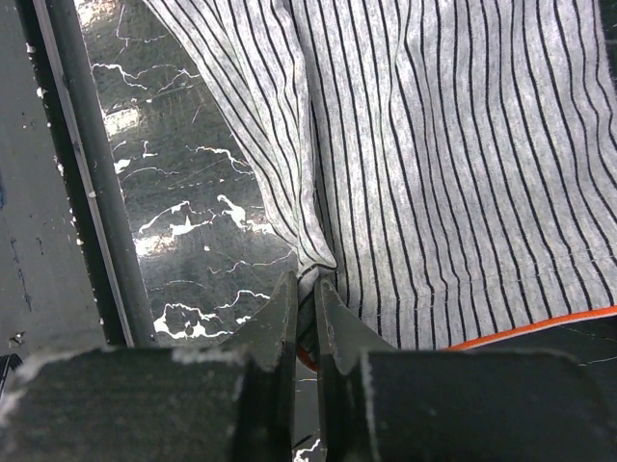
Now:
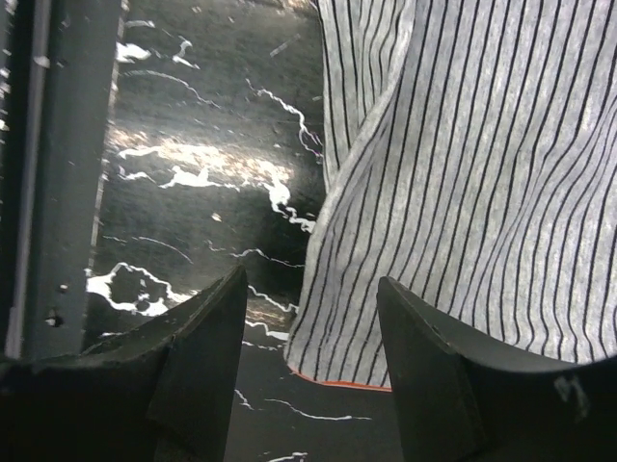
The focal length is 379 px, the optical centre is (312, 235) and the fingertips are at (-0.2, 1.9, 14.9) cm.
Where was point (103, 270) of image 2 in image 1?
[159, 313]
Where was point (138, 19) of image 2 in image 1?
[118, 143]
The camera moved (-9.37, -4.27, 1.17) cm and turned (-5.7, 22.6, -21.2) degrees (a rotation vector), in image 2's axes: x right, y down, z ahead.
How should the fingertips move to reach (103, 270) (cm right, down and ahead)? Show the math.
In image 1: (159, 313)
Lens distortion: small
With the camera's turn undone = (159, 313) rotated by (5.7, -22.6, 21.2) degrees = (-74, 181)
Parallax in x = -74 - 103 = -177 px
Pixels from centre = -74 - 312 = -386 px
Depth = (focal length · move right - pixels from centre · move ahead) / parallax = (379 · (-9.37) - (-386) · 1.17) / (-177) = (-3551.23 - (-451.62)) / (-177) = -3099.61 / (-177) = 17.5 cm
Right of the camera = (x - centre x) · depth / focal length = (103 - 312) · 17.5 / 379 = -9.7 cm
Down from the camera = (y - centre y) · depth / focal length = (270 - 235) · 17.5 / 379 = 1.6 cm
Offset = (right, down, depth) - fingertips = (-9.7, 1.6, 17.5) - (-0.2, 1.9, 14.9) = (-9.5, -0.3, 2.6) cm
If I closed now, would that point be between the fingertips? no
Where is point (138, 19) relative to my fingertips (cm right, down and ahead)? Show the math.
In image 1: (118, 143)
Lens distortion: small
With the camera's turn undone = (118, 143) rotated by (5.7, -22.6, 21.2) degrees = (-63, -64)
Parallax in x = -63 - 138 = -201 px
Pixels from centre = -63 - 312 = -375 px
Depth = (focal length · move right - pixels from centre · move ahead) / parallax = (379 · (-9.37) - (-375) · 1.17) / (-201) = (-3551.23 - (-438.75)) / (-201) = -3112.48 / (-201) = 15.5 cm
Right of the camera ≈ -7.2 cm
Down from the camera ≈ -9.0 cm
Offset = (right, down, depth) - fingertips = (-7.2, -9.0, 15.5) - (-0.2, 1.9, 14.9) = (-7.0, -10.9, 0.6) cm
If I closed now, would that point be between the fingertips? no
